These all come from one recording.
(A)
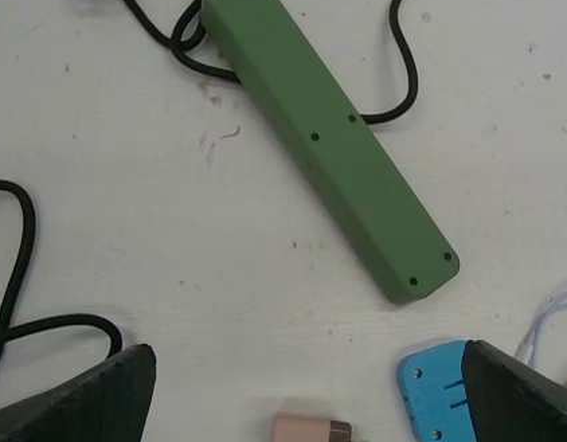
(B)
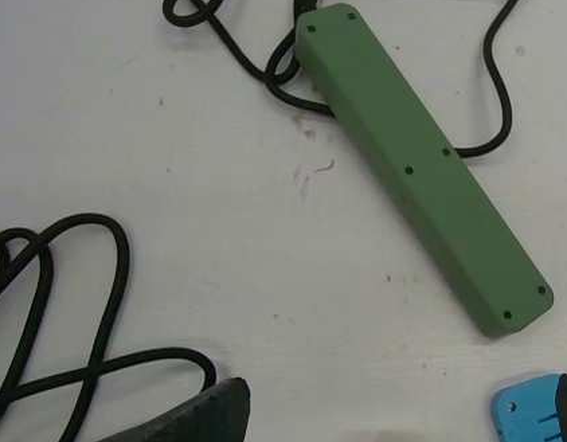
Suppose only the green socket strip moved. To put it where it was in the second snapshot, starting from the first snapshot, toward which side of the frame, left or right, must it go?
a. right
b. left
a
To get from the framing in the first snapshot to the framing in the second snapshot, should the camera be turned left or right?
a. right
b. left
b
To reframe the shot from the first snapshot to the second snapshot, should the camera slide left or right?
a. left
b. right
a
